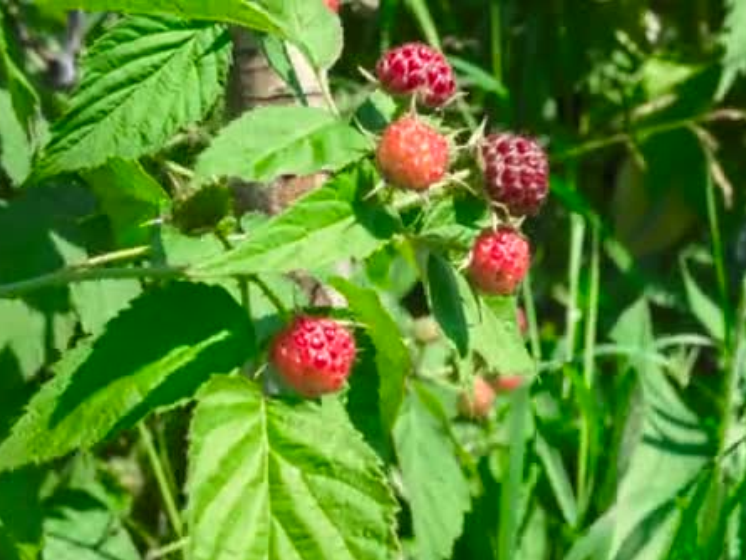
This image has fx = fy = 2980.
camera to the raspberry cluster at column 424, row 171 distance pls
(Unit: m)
0.463 meters.

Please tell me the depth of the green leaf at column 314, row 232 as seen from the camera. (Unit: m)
0.462 meters.

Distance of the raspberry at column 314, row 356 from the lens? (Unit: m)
0.472 meters.

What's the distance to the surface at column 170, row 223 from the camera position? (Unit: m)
0.501 meters.

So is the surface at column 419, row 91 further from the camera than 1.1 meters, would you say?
No.

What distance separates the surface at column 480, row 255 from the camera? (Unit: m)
0.473 meters.

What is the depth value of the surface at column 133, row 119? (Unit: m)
0.485 meters.

